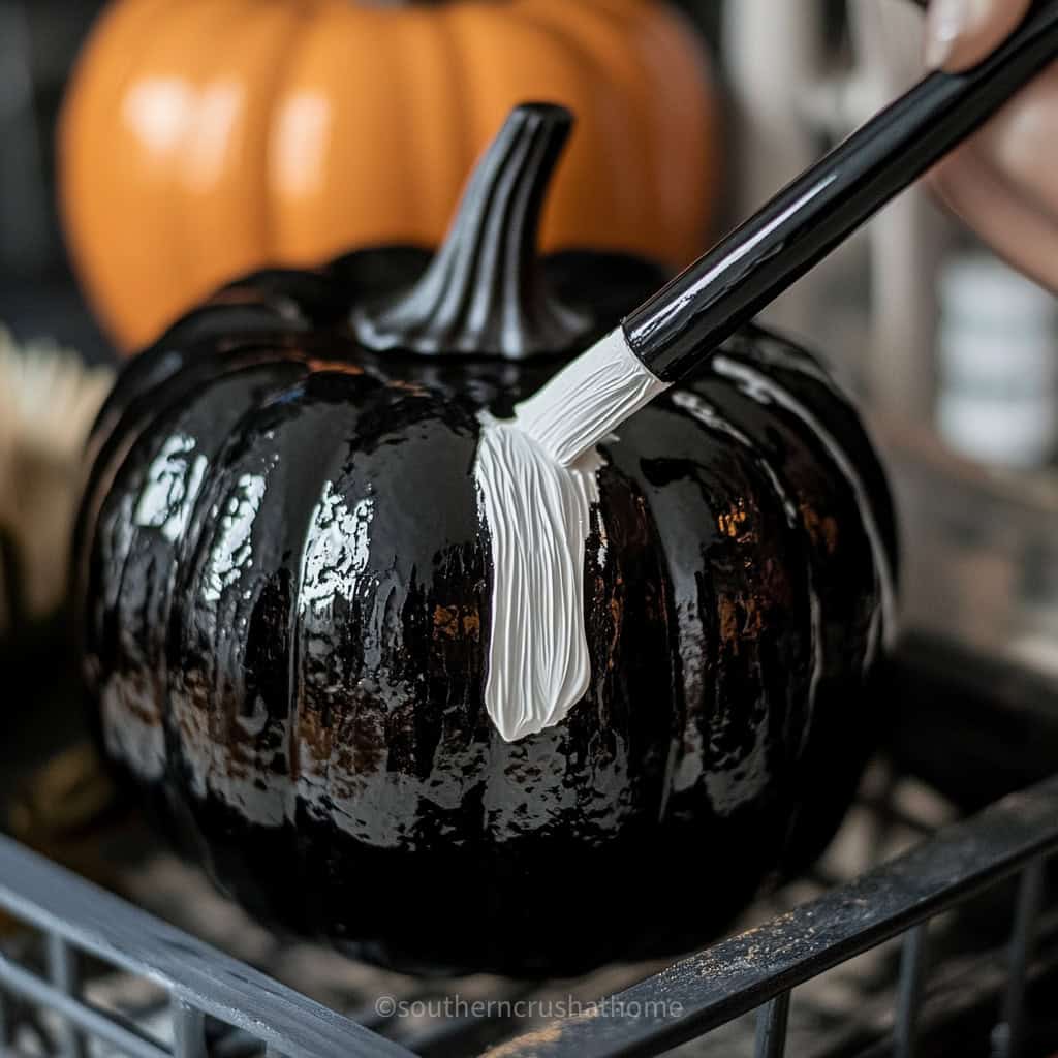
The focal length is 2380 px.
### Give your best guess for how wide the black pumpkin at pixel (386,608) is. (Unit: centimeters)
13.9 cm

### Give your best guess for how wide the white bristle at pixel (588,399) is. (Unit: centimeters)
1.3 cm

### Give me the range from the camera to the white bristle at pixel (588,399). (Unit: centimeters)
37.8 cm

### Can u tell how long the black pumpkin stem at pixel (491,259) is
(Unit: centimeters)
4.8 cm

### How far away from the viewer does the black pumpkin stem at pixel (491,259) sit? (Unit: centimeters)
42.2 cm

